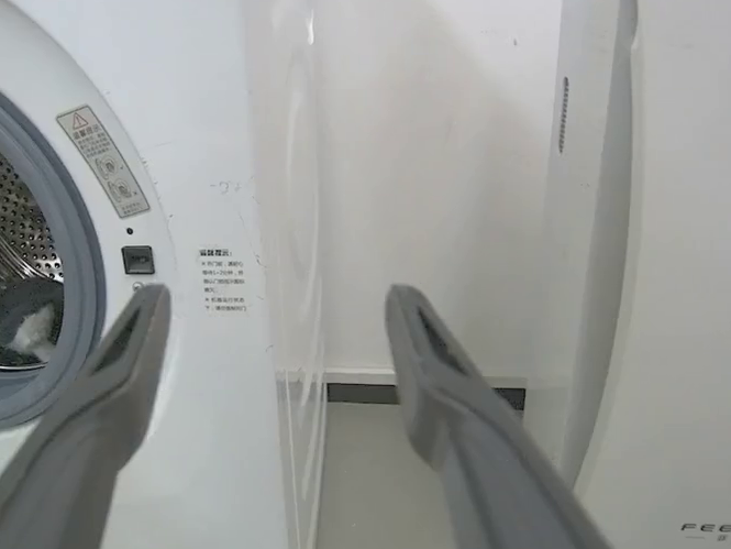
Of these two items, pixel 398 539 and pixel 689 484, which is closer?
pixel 689 484

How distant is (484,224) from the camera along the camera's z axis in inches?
35.08

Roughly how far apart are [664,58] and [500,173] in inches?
15.92

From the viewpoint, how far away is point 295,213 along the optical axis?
1.760ft

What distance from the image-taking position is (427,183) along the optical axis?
0.868m

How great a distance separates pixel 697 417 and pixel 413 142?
0.495 metres

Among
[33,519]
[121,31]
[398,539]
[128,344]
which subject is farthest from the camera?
[398,539]

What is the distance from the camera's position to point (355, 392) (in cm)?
103.6

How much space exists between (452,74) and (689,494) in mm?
590

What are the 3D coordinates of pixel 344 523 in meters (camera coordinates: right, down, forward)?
(-0.031, 0.351, 0.774)

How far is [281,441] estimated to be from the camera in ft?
1.390

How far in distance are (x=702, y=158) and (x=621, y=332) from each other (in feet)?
0.553

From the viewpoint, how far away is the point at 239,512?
444 mm

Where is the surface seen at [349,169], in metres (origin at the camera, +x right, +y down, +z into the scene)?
(-0.028, -0.165, 0.863)

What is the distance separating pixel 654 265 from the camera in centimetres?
52.0

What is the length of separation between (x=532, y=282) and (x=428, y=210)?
20.4 centimetres

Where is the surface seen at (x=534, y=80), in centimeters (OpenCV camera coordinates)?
(23.3, -27.2, 80.8)

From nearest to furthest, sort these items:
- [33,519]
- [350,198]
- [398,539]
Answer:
[33,519], [398,539], [350,198]

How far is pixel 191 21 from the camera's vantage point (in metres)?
0.300

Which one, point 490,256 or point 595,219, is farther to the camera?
point 490,256

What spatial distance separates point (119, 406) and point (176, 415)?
1.170 ft

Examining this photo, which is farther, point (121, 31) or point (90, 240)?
point (90, 240)

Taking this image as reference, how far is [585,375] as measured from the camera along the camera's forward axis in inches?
24.49
